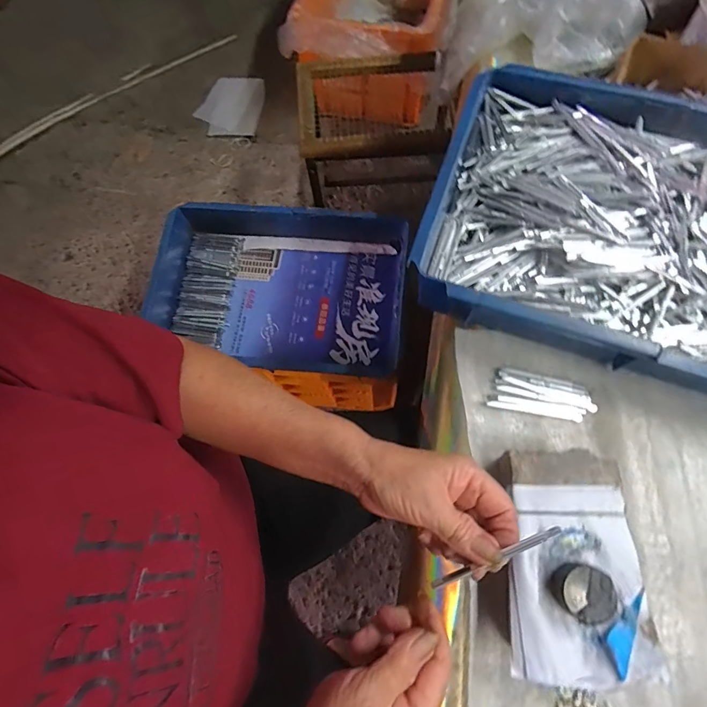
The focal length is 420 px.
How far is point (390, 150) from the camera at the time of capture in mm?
813

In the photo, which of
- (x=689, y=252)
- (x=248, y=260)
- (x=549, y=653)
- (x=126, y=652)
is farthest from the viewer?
(x=248, y=260)

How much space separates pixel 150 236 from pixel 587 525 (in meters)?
1.056

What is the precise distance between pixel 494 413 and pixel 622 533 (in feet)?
0.444

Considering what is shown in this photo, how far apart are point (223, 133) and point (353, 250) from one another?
0.648 meters

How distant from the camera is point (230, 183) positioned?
3.635 ft

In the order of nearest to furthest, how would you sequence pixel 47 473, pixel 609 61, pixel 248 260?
pixel 47 473
pixel 609 61
pixel 248 260

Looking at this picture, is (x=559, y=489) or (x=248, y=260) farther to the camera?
(x=248, y=260)

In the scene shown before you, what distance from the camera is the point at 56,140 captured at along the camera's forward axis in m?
1.130

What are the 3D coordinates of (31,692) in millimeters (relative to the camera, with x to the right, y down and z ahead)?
(-136, 144, 179)

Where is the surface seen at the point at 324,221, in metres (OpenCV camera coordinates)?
(-0.050, -0.229, 0.730)

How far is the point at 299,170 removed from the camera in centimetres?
109.0

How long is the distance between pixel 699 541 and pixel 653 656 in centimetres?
11.0

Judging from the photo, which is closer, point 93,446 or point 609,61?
point 93,446

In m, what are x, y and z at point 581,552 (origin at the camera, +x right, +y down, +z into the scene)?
(0.179, 0.156, 0.330)

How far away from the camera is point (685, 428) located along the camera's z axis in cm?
38.0

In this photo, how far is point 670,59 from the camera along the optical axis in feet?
1.534

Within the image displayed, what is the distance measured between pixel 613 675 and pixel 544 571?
7.6 centimetres

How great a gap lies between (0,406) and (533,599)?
364mm

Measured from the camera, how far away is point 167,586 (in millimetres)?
249

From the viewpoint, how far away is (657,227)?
40.5 cm

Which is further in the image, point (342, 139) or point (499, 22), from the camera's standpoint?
point (342, 139)

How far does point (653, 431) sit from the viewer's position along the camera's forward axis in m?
0.382
